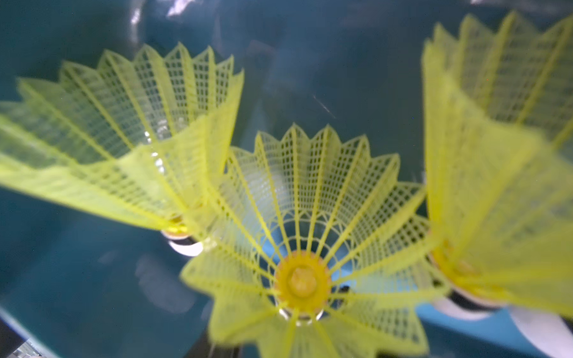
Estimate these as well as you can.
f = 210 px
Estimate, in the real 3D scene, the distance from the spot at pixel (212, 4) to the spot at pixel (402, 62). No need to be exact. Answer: Just about 63 mm.
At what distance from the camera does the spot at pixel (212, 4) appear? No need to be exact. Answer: 70 mm.
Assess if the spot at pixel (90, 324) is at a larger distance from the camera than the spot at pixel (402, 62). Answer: yes
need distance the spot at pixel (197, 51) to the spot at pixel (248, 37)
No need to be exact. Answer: It comes to 20 mm.
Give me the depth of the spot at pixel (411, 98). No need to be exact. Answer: The camera is 68 mm from the spot at pixel (411, 98).
